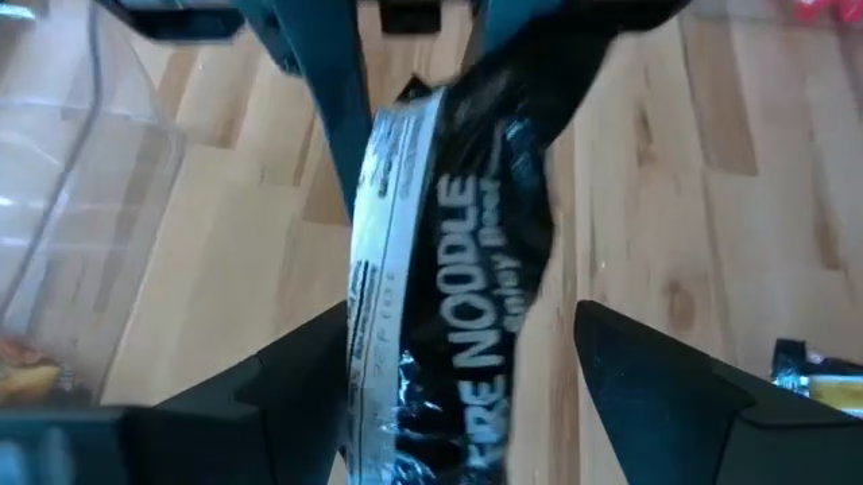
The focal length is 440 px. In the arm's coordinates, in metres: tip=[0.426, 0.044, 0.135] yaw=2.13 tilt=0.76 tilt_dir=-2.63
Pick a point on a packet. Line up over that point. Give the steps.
Packet: pixel (459, 243)
Going straight down, the gripper lands at: (474, 322)
Error right in the picture ≈ -0.008 m
Error up in the picture ≈ 0.005 m
Picture right, in the arm's axes = (cos(yaw), sin(yaw)) = (cos(2.13), sin(2.13)) = (-0.531, 0.848)
Picture up, in the arm's axes = (-sin(yaw), cos(yaw)) = (-0.848, -0.531)
Move = error right × picture right + error up × picture up = -0.008 × (-0.531, 0.848) + 0.005 × (-0.848, -0.531) = (0.000, -0.009) m
New position = tip + move = (0.426, 0.044) + (0.000, -0.009) = (0.426, 0.035) m
Length of the move = √(0.000² + (-0.009)²) = 0.009 m
Lined up to begin with (within 0.02 m)? 0.009 < 0.02, so yes
